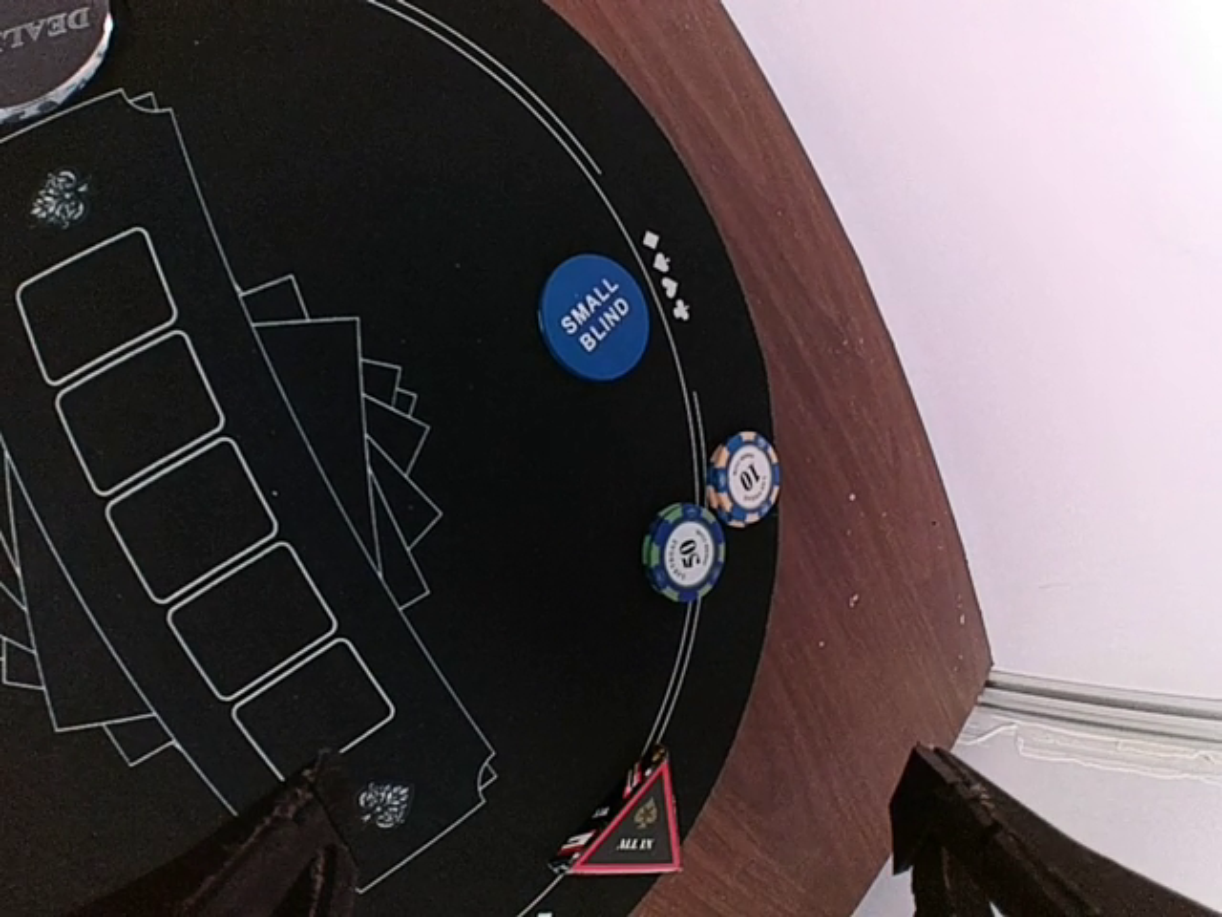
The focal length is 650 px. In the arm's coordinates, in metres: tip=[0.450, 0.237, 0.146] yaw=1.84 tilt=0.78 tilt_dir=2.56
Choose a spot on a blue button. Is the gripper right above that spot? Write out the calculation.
Blue button: pixel (592, 310)
Where the gripper would land: (392, 650)
Offset right in the image ≈ 0.074 m
Offset up in the image ≈ 0.119 m
Image right, in the arm's axes = (cos(yaw), sin(yaw)) = (cos(1.84), sin(1.84)) = (-0.266, 0.964)
Image up, in the arm's axes = (-sin(yaw), cos(yaw)) = (-0.964, -0.266)
Move = offset right × image right + offset up × image up = 0.074 × (-0.266, 0.964) + 0.119 × (-0.964, -0.266) = (-0.134, 0.040) m
Goal = tip + move = (0.450, 0.237) + (-0.134, 0.040) = (0.316, 0.277) m
Length of the move = √((-0.134)² + 0.040²) = 0.140 m
Lined up (within 0.02 m)? 0.140 ≥ 0.02, so no
